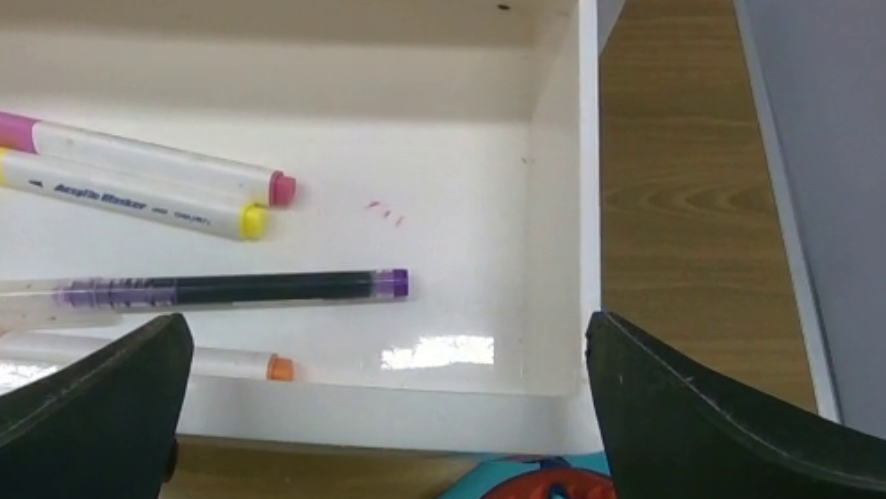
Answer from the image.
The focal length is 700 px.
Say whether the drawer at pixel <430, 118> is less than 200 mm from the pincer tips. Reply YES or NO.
YES
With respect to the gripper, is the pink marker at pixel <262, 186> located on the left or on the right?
left
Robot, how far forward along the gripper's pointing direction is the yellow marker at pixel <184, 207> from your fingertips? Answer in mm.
81
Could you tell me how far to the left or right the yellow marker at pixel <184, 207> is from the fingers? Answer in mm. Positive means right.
-71
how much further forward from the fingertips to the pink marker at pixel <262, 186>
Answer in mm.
87
